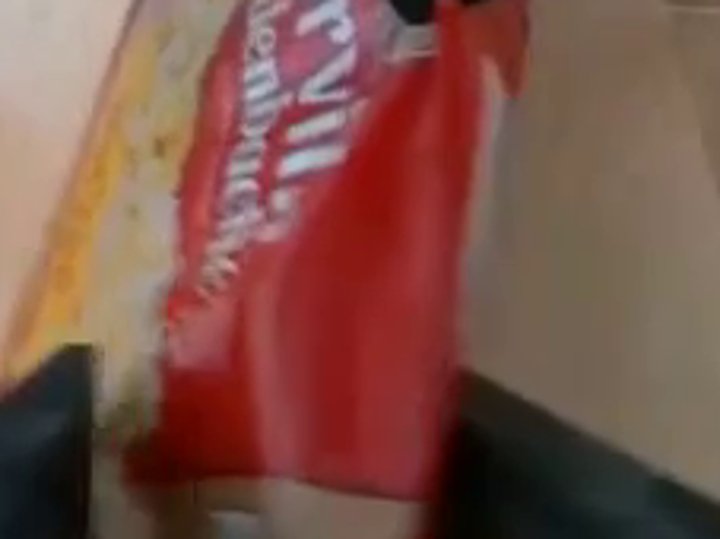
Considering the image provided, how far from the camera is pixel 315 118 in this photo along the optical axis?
0.331 ft

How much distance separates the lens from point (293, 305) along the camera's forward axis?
92mm

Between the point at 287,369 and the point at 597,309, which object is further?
the point at 597,309

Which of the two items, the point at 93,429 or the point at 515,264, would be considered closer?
the point at 93,429

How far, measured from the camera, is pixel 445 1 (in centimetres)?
9.9

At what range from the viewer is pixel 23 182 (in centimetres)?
18.9

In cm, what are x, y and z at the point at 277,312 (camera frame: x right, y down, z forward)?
(-0.8, 0.4, 9.2)

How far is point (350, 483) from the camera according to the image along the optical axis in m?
0.09

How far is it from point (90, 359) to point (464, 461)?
0.04 metres

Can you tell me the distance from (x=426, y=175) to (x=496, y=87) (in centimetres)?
1.3

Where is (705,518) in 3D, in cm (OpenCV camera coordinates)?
(2.2, 1.6, 7.4)

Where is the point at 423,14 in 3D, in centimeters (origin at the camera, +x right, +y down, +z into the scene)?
(0.6, -2.4, 9.9)

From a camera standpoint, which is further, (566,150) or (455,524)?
(566,150)

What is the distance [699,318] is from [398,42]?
4.8cm

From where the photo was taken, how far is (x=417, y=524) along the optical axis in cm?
8.6

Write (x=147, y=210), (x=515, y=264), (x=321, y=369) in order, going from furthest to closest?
(x=515, y=264), (x=147, y=210), (x=321, y=369)

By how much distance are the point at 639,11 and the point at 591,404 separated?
0.05 meters

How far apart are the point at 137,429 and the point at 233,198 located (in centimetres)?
2.5

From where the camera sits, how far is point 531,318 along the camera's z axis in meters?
0.13

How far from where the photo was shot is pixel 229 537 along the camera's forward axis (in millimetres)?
89

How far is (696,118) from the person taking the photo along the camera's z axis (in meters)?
0.13

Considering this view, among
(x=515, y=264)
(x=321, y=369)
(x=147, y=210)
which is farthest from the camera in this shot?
(x=515, y=264)

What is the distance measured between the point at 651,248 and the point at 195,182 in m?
0.06
